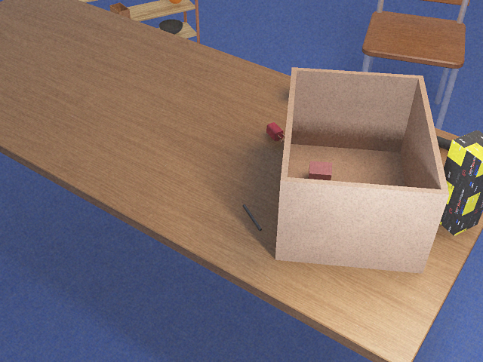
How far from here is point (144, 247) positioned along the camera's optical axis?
2291 millimetres

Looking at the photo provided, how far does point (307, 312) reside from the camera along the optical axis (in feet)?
3.607

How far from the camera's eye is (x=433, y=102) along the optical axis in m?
3.057

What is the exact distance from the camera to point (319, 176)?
1346 millimetres

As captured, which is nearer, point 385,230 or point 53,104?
point 385,230

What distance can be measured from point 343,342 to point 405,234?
0.778 feet

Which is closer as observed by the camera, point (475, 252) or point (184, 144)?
point (184, 144)

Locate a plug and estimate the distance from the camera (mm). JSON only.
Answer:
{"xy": [275, 132], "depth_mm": 1473}

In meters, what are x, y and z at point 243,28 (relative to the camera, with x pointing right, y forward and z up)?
(0.012, 3.673, 0.973)

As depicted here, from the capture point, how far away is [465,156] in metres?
1.139

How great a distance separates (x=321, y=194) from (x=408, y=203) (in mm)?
158

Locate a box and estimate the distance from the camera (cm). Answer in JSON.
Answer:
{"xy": [464, 183], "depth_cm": 116.6}

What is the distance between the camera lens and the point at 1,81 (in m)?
1.699

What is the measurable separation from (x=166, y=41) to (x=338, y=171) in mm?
810

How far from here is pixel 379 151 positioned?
4.782 feet

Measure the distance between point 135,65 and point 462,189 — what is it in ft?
3.423

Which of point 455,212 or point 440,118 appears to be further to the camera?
point 440,118

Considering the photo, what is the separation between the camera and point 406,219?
3.529ft

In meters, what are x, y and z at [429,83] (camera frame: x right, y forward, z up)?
(1.040, 3.200, 0.542)
